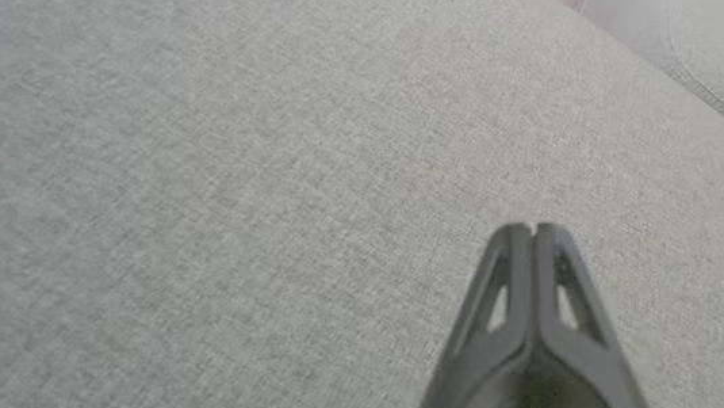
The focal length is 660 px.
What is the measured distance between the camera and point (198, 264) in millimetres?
175

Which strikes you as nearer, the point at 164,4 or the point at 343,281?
the point at 343,281

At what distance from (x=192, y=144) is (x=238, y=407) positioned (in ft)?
0.26

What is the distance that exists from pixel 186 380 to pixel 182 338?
0.034ft

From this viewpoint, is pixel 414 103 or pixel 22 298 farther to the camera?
pixel 414 103

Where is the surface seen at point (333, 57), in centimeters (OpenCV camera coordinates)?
(-0.9, -5.4, 25.2)

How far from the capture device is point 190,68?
0.22m

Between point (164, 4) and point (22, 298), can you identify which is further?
point (164, 4)

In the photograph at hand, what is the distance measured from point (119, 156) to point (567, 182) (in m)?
0.16

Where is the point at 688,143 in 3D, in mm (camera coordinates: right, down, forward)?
(180, -34, 338)

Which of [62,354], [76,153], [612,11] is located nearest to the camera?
[62,354]

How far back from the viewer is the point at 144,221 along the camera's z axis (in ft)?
0.58

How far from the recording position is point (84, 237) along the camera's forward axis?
0.557ft

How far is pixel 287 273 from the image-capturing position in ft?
0.60

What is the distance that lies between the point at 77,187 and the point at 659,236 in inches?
8.17

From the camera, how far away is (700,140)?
1.146 ft

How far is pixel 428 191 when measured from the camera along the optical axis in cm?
22.2

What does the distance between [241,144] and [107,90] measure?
3.7 cm

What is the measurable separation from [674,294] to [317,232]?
141mm

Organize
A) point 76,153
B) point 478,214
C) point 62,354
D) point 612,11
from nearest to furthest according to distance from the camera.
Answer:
point 62,354
point 76,153
point 478,214
point 612,11

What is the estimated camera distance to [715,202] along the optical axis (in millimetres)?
299

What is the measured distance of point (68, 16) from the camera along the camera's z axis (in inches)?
8.52

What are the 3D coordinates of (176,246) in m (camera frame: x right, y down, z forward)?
(-0.044, 0.010, 0.177)
